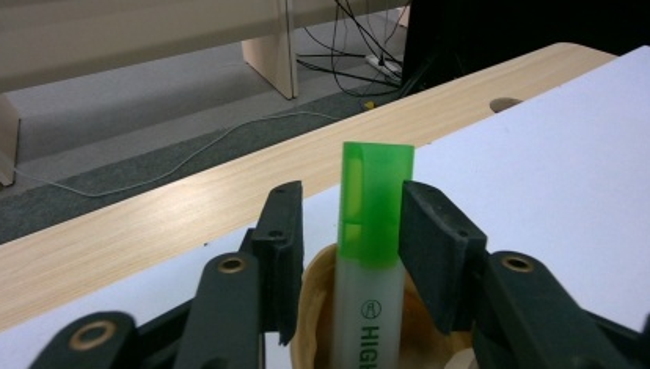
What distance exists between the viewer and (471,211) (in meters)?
0.244

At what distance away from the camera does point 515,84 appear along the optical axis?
0.432 meters

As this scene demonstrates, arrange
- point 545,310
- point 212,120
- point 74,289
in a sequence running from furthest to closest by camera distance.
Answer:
point 212,120 > point 74,289 > point 545,310

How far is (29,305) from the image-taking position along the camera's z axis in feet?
0.700

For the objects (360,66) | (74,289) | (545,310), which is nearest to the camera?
(545,310)

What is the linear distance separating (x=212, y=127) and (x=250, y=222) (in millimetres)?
1446

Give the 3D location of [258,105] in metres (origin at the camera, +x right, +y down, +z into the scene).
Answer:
(-0.341, -0.401, 1.743)

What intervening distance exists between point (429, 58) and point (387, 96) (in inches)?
16.27

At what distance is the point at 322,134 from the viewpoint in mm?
351

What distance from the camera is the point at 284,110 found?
5.612 feet

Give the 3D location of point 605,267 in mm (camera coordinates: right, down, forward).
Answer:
(176, 52, 212)

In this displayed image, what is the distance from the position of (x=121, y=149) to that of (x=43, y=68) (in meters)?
0.415

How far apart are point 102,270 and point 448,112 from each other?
14.02 inches

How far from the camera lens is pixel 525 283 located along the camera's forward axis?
62 millimetres

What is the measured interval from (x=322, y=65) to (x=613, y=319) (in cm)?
204.9

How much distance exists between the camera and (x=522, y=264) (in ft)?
0.228

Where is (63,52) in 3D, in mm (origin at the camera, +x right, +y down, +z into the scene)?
(-888, -448, 1151)

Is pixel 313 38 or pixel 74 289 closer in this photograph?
pixel 74 289

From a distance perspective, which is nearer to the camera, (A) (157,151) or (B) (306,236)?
(B) (306,236)

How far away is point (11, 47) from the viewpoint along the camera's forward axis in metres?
1.079

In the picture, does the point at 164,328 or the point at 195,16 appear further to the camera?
the point at 195,16

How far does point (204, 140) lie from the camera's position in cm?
152.4

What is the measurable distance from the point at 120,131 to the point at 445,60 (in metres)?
1.479
